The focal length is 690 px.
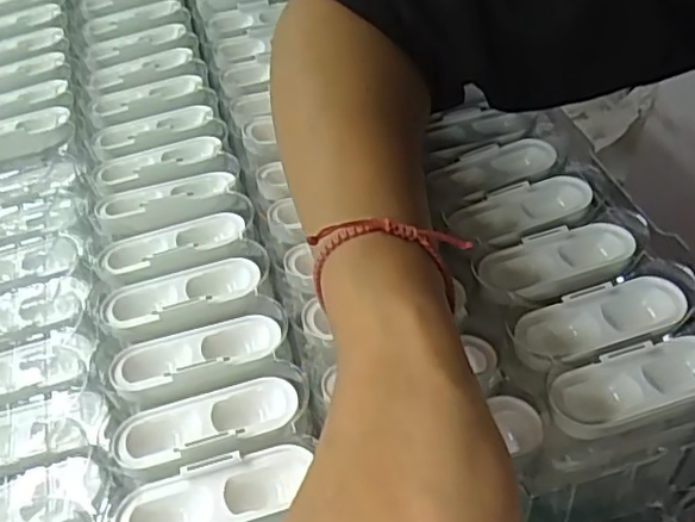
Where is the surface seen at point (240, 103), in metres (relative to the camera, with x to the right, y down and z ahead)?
(-0.060, -0.088, 0.384)

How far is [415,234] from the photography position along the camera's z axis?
0.208m

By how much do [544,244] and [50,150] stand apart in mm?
268

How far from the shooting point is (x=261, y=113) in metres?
0.377

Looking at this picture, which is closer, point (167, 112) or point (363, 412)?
point (363, 412)

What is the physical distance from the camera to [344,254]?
203 mm

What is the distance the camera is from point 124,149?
14.12 inches

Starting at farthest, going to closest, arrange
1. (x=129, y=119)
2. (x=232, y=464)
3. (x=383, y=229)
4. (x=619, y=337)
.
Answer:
1. (x=129, y=119)
2. (x=619, y=337)
3. (x=232, y=464)
4. (x=383, y=229)

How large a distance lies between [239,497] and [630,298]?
0.547ft

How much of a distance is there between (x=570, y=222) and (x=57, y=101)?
0.950 feet

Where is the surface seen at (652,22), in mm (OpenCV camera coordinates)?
(109, -85, 251)

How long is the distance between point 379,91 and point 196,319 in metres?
0.117

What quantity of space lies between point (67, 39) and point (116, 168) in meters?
0.143

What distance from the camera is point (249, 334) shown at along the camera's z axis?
276mm

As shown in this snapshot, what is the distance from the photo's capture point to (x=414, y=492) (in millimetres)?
139

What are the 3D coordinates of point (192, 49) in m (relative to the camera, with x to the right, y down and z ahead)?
(-0.095, -0.129, 0.417)

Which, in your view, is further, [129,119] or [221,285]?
[129,119]

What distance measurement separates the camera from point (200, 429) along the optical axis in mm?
250

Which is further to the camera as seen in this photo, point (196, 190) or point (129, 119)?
point (129, 119)

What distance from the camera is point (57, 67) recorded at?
0.415 m

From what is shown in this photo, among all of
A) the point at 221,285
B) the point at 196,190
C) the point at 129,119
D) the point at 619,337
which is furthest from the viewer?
the point at 129,119

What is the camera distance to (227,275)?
29.5 centimetres

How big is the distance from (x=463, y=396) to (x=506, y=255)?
0.476 feet
